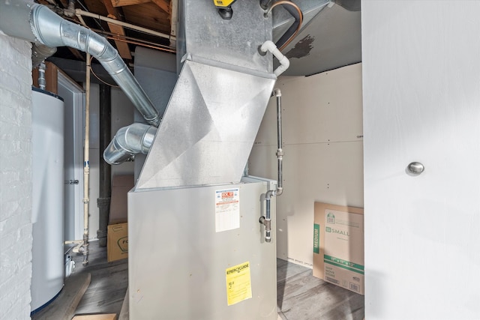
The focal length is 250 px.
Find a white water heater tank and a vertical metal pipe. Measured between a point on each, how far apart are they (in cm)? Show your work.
White water heater tank: pixel (46, 198), depth ≈ 149.3 cm
Vertical metal pipe: pixel (86, 166), depth ≈ 199.4 cm
Difference across the image ≈ 18.7 cm
Depth difference = 199.4 - 149.3 = 50.1 cm
Distance = √(difference across the image² + depth difference²) = √(18.7² + 50.1²) = 53.5 cm
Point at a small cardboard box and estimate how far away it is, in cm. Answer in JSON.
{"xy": [339, 246], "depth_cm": 186.1}
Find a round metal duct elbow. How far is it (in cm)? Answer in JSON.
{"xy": [130, 143], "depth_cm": 135.3}
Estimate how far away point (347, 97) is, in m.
1.873
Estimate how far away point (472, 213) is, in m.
0.786
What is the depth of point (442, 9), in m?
0.820
